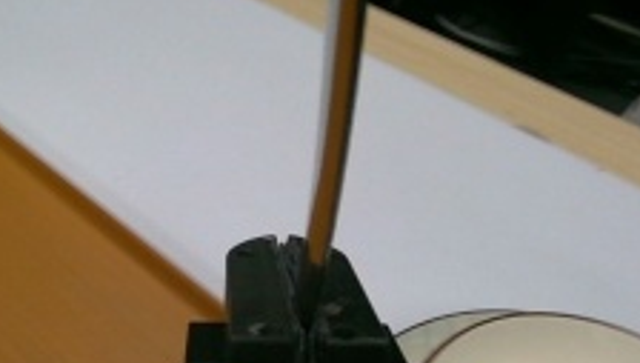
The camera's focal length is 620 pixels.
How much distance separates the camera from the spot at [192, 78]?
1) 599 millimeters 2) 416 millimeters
2
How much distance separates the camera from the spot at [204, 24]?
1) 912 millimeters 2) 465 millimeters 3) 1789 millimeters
2
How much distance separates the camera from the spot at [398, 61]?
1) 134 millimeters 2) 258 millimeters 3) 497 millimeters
3
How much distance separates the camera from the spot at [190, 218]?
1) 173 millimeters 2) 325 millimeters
2
